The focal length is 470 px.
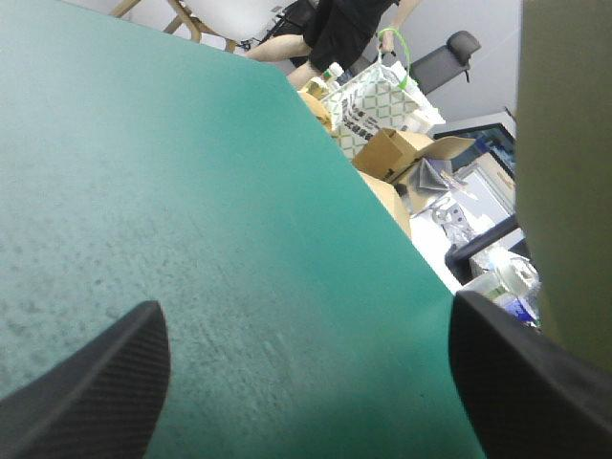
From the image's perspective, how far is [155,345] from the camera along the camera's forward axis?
109mm

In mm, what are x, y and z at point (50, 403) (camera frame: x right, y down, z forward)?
(-39, 31, 74)

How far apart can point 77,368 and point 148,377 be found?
0.076ft

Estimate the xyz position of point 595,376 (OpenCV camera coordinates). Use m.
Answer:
(0.048, 0.028, 0.078)

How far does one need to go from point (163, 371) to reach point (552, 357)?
8.4 cm

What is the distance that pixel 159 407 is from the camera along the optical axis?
11.2 cm

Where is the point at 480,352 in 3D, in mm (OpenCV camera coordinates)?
(38, 31, 101)

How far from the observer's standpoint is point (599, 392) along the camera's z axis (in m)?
0.072

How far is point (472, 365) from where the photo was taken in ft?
0.345

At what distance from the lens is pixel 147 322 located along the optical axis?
0.105m

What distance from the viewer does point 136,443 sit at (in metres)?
0.099

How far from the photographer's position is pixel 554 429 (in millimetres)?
74

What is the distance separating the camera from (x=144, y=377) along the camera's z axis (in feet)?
0.340

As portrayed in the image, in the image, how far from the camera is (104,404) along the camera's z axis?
0.282ft
